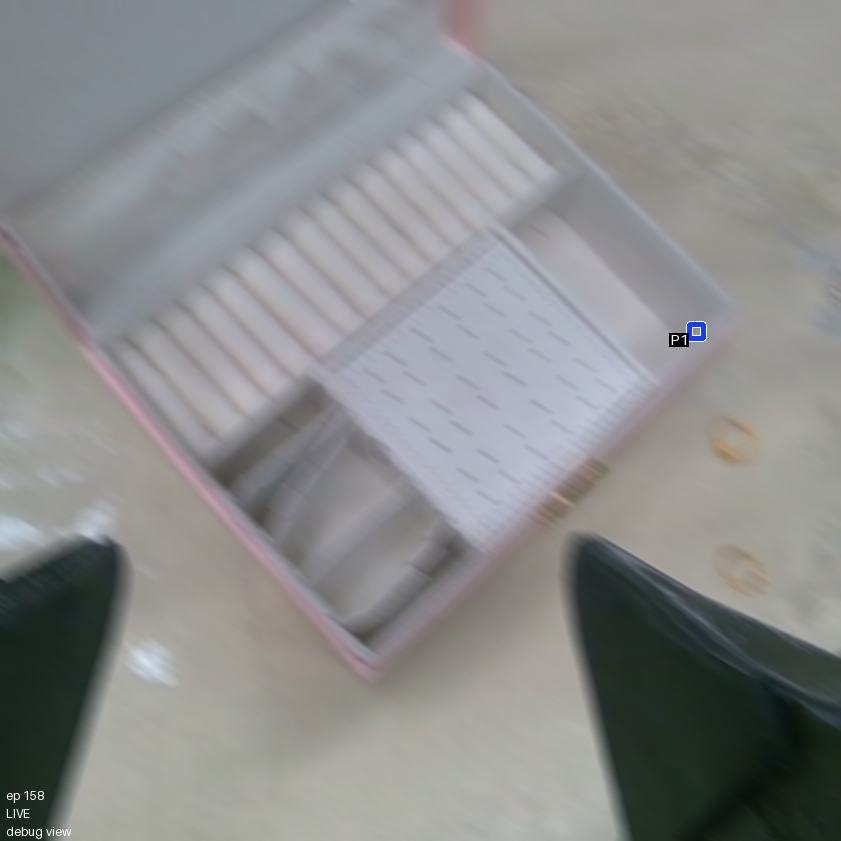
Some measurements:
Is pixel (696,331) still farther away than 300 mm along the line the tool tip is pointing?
Nope
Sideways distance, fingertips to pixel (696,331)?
157 mm right
